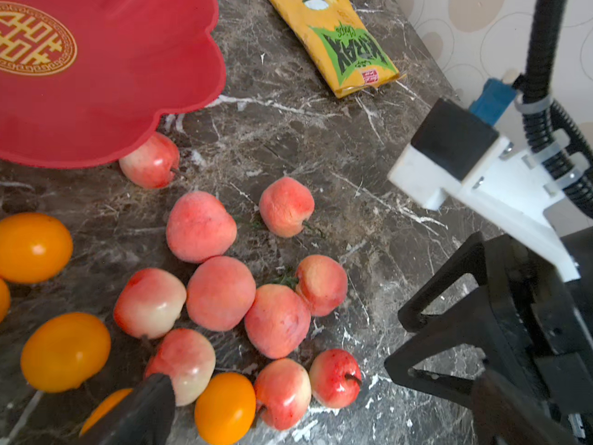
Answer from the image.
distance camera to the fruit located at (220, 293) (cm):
18
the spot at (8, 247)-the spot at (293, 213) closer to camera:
spot at (8, 247)
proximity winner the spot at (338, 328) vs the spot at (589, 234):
spot at (589, 234)
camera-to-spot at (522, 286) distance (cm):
14
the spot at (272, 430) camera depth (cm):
20
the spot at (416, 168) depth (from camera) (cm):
15
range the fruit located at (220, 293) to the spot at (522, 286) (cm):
16
